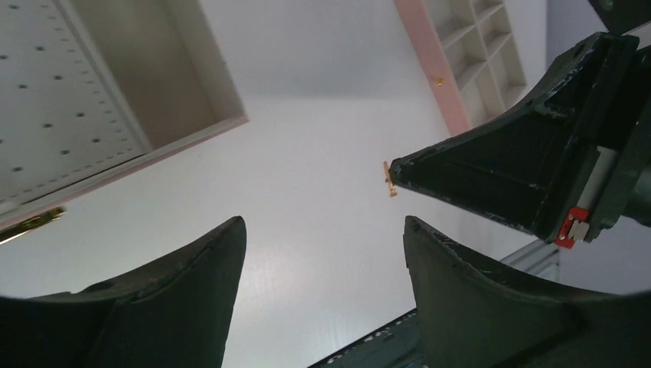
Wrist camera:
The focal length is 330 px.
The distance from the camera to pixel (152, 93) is 19 cm.
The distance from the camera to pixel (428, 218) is 41 cm.
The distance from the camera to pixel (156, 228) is 23 cm.
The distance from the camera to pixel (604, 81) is 15 cm.
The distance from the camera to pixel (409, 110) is 37 cm.
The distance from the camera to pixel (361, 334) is 35 cm.
